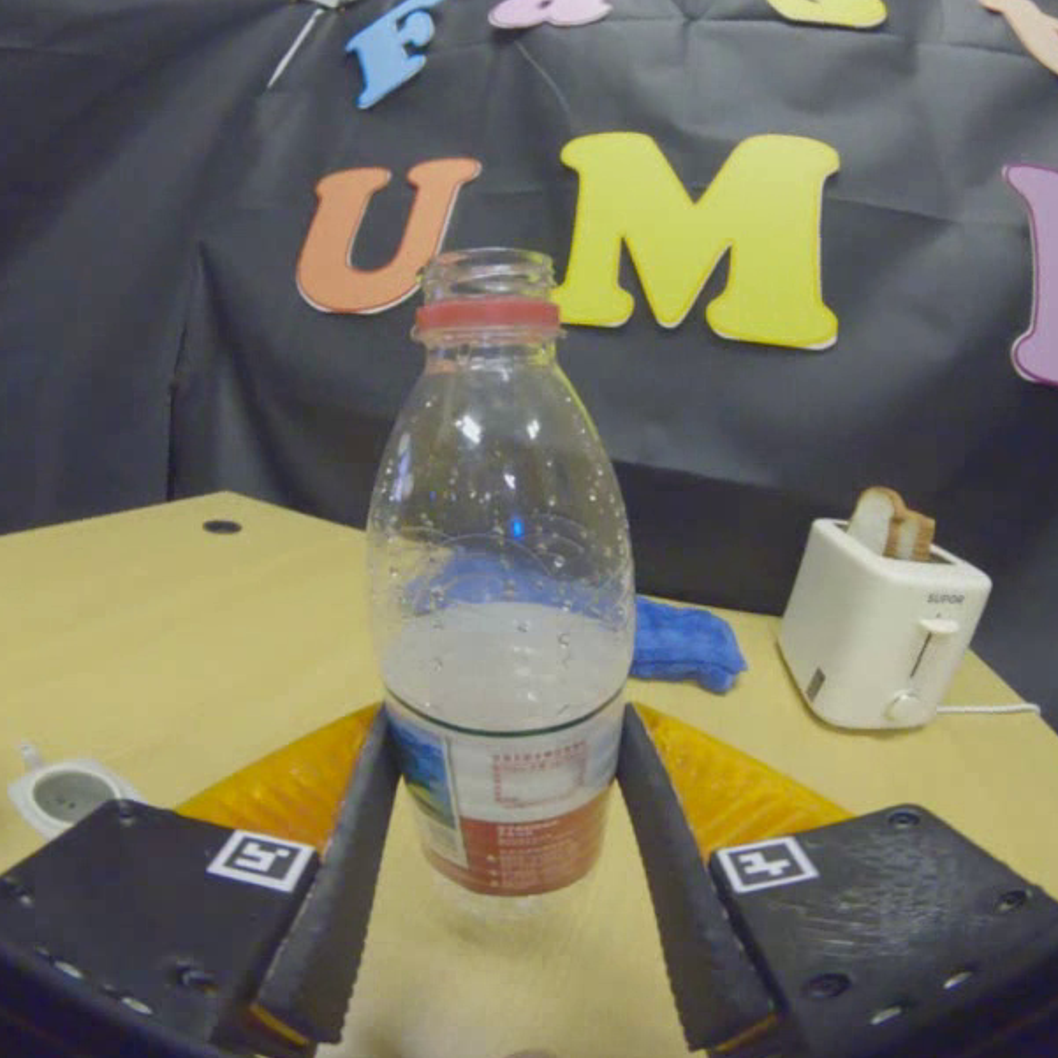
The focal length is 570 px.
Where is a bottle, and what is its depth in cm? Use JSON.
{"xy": [500, 590], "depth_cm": 10.1}
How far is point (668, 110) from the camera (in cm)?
61.6
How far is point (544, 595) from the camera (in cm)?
10.2
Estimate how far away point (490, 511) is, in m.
0.101
